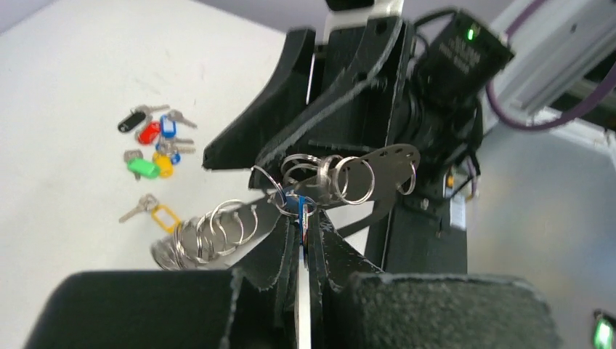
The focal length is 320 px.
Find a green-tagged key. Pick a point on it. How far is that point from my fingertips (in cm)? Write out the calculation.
Where the fingertips would meet: at (308, 216), depth: about 14.9 cm
Green-tagged key: at (144, 167), depth: about 45.5 cm
Forward = object depth - fingertip depth = 45.5 - 14.9 = 30.6 cm
Right of the fingertips: about -24.2 cm
Down from the fingertips: about -3.3 cm
Straight-line distance = sqrt(forward^2 + right^2 + down^2) = sqrt(30.6^2 + (-24.2)^2 + (-3.3)^2) = 39.2 cm
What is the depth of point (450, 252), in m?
0.497
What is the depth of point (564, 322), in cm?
47.6
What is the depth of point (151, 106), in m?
0.523
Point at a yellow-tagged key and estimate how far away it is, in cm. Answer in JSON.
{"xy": [165, 218], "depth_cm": 43.0}
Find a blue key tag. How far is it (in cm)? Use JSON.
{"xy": [168, 125], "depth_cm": 50.5}
